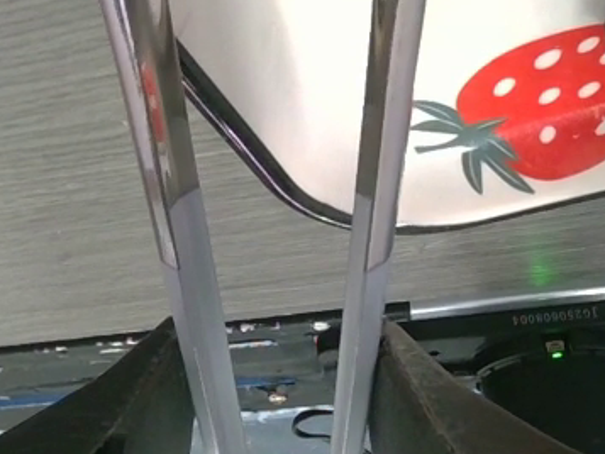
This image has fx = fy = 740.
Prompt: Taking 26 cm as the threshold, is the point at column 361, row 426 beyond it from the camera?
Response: Nope

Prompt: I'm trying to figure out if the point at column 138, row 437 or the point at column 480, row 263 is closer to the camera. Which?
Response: The point at column 138, row 437

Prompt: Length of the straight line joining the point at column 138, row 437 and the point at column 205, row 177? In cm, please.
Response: About 13.2 cm

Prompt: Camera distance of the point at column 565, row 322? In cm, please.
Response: About 30.0 cm

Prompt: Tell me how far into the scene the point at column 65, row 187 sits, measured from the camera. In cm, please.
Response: About 21.7 cm

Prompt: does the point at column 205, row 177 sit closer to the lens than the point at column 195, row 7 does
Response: Nope

